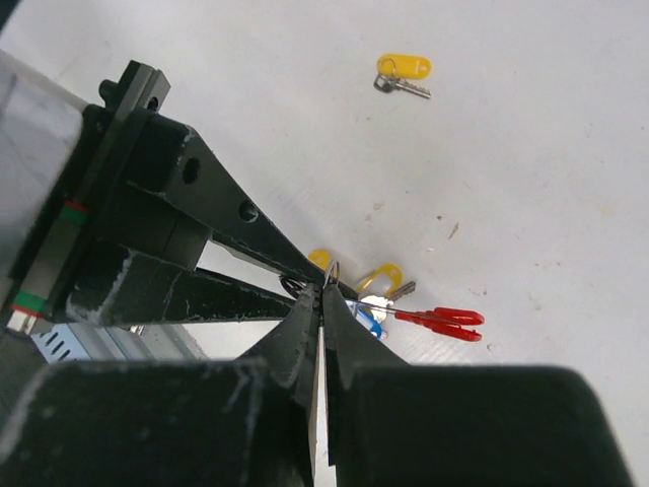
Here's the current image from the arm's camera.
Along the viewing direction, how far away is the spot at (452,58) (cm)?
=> 35.5 cm
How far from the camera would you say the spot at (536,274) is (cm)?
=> 31.9 cm
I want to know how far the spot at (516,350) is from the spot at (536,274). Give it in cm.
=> 6.4 cm
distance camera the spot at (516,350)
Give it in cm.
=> 31.4 cm
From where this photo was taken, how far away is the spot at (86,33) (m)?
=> 0.420 m
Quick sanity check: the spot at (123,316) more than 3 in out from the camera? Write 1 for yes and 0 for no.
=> 1
